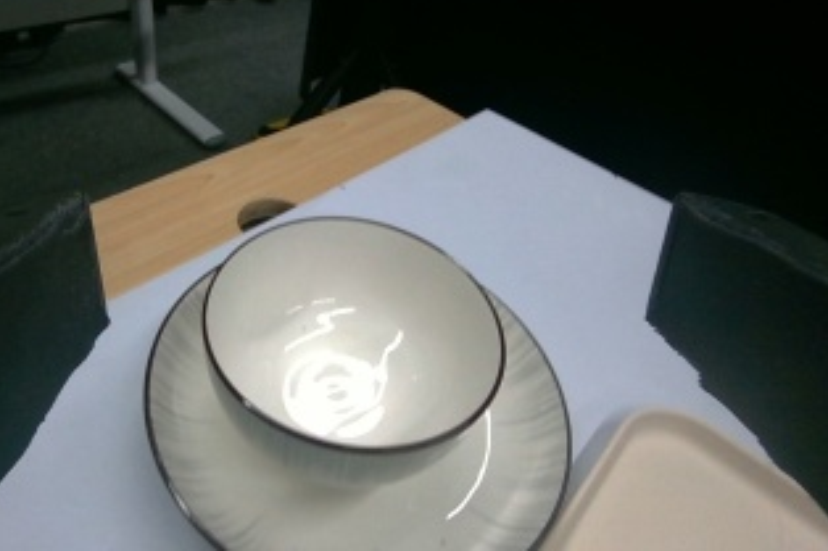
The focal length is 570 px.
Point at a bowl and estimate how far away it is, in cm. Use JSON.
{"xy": [352, 325], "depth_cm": 27.3}
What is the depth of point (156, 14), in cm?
219.4
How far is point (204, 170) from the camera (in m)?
0.428
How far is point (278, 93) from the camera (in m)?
1.861
